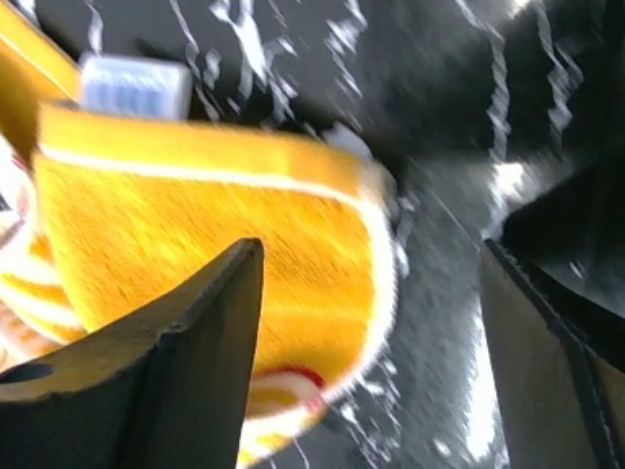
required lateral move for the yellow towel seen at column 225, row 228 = Left.
